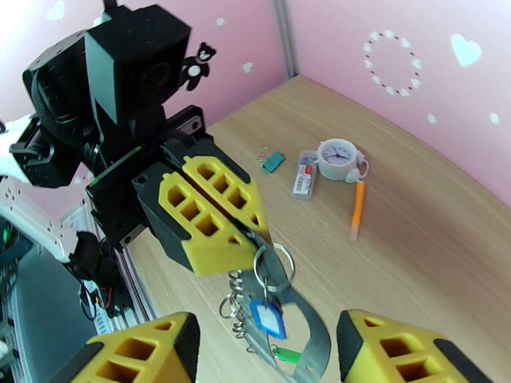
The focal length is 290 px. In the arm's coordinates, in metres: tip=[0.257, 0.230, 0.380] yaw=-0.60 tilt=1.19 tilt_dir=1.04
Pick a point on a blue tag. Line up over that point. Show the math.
Blue tag: pixel (266, 318)
Where the gripper would land: (308, 369)
Error right in the image ≈ -0.014 m
Error up in the image ≈ 0.020 m
Image right, in the arm's axes = (cos(yaw), sin(yaw)) = (cos(-0.60), sin(-0.60)) = (0.825, -0.565)
Image up, in the arm's axes = (-sin(yaw), cos(yaw)) = (0.565, 0.825)
Move = error right * image right + error up * image up = -0.014 * (0.825, -0.565) + 0.020 * (0.565, 0.825) = (0.000, 0.024) m
New position = tip + move = (0.257, 0.230) + (0.000, 0.024) = (0.257, 0.254) m
Distance to move = sqrt(0.000^2 + 0.024^2) = 0.024 m
Already lined up (within 0.02 m)? 0.024 >= 0.02, so no
